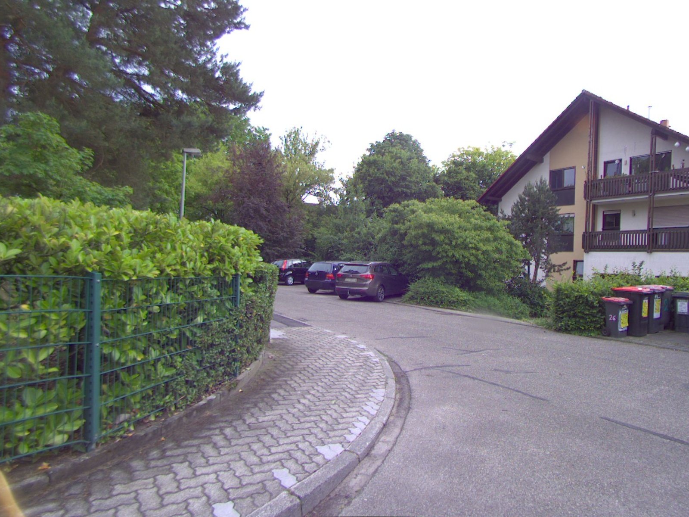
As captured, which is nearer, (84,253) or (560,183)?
(84,253)

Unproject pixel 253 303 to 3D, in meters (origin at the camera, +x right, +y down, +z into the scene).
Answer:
(-1.02, 0.49, 4.87)

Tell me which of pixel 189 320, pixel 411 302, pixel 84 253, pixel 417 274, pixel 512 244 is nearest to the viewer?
pixel 84 253

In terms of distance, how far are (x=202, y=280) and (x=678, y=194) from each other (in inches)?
969

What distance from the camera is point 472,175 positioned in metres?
42.7

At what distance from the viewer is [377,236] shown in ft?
71.9

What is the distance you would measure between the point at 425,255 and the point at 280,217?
547 inches

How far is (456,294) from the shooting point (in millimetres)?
15951

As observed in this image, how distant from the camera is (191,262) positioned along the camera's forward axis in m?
3.89

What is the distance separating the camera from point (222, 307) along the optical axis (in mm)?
4416

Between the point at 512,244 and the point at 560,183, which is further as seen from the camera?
the point at 560,183

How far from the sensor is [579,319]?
9659 millimetres

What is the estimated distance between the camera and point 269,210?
27954 millimetres

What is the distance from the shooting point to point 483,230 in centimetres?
1646

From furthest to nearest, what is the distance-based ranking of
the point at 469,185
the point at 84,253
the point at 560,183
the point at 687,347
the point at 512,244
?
the point at 469,185, the point at 560,183, the point at 512,244, the point at 687,347, the point at 84,253

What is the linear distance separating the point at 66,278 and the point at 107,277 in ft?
0.76

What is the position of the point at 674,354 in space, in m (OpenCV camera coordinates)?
(5.63, 1.58, 6.89)

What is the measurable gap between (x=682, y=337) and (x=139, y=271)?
1021 cm

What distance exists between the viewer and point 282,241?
93.7 ft

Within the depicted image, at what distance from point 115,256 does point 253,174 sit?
86.0 feet

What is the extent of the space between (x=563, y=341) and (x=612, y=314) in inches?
89.9

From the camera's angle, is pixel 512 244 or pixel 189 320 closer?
pixel 189 320

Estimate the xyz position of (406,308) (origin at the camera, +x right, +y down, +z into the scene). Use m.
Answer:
(1.91, 1.48, 12.88)
